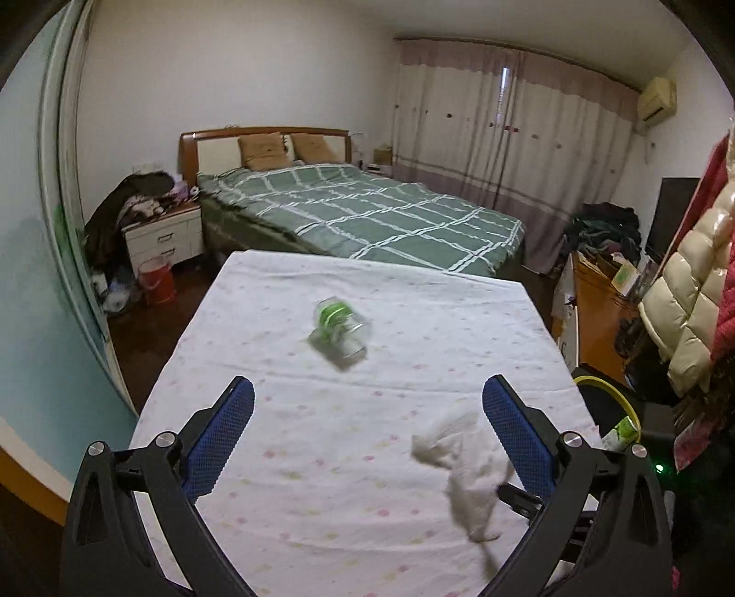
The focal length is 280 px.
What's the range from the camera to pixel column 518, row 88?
2.044 m.

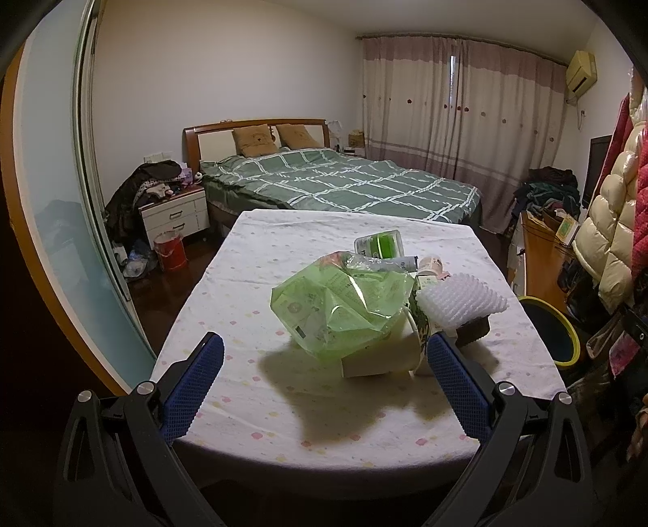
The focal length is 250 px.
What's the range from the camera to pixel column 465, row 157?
2.539 m.

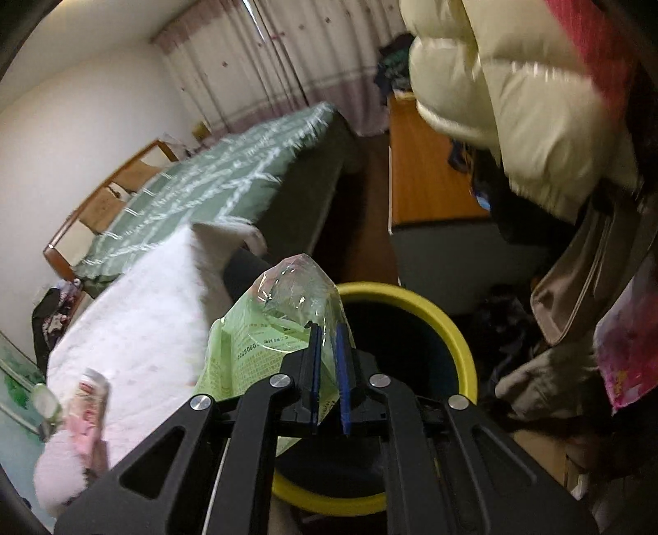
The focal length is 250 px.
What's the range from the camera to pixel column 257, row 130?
1.823 m.

